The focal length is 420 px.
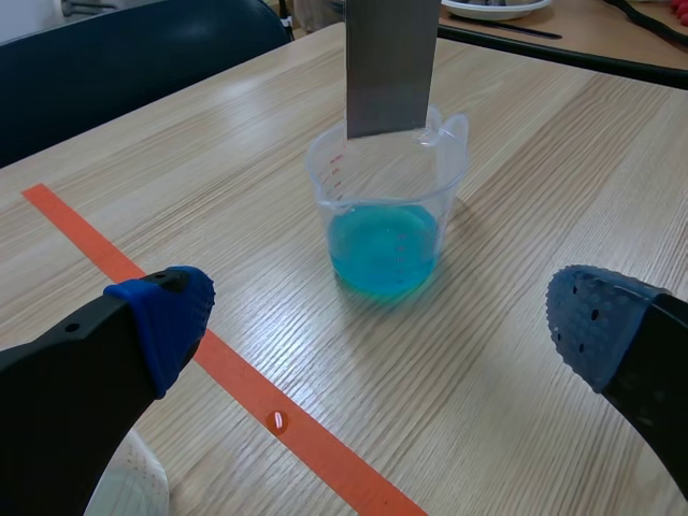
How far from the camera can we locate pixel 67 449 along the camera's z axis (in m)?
0.07

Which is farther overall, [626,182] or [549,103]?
[549,103]

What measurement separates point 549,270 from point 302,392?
0.602ft

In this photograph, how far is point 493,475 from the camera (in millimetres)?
201

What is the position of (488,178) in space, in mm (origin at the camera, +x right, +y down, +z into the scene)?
(121, -75, 361)

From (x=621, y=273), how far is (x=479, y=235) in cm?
9.6

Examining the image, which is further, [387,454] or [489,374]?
[489,374]

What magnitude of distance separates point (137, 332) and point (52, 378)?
0.02 meters

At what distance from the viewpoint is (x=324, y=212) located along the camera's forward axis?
23.9 cm

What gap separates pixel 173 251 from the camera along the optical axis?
32.4 centimetres

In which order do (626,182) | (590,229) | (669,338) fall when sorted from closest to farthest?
(669,338) < (590,229) < (626,182)

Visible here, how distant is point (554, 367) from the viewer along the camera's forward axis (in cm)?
23.7

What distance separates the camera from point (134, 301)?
8.2 cm

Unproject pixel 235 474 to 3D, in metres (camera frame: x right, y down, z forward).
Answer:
(-0.055, 0.103, 0.208)

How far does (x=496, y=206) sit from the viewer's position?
1.101 ft

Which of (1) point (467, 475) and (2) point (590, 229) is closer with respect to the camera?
(1) point (467, 475)

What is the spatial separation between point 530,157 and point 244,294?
10.98 inches

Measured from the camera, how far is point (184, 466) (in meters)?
0.21

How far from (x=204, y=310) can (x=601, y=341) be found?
0.300 feet

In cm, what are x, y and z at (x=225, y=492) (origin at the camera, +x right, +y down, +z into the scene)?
(-5.9, 11.0, 20.2)

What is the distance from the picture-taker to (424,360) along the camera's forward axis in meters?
0.24

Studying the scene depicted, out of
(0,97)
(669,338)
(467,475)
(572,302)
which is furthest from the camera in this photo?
(0,97)

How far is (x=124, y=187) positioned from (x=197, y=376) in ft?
0.75
